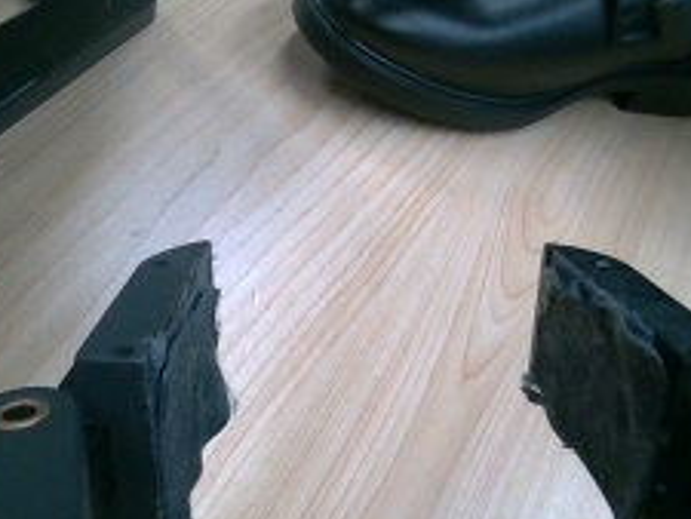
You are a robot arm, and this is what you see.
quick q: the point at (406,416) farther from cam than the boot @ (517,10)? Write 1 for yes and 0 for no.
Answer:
0
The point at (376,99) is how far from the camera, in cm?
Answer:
31.3 cm
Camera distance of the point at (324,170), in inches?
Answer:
11.0 in
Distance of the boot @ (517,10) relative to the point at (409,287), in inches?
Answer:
5.1 in
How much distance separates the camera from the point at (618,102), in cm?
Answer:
37.8 cm
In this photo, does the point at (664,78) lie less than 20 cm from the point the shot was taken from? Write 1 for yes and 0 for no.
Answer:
0
